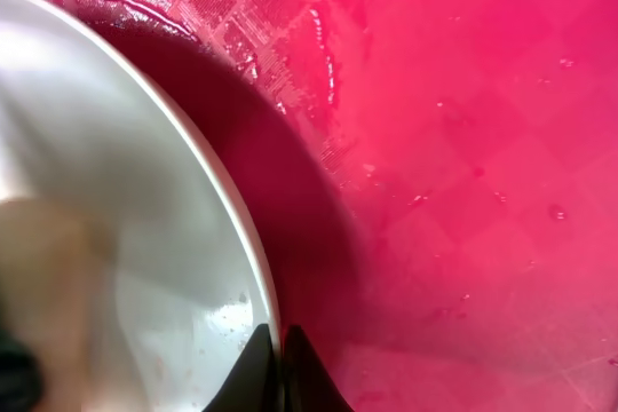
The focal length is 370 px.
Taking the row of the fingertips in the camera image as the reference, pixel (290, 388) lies below it.
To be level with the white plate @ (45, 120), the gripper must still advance 0.035 metres.
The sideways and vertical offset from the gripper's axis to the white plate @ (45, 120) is 0.068 metres left and 0.049 metres up.
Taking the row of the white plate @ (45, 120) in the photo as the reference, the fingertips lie below it.
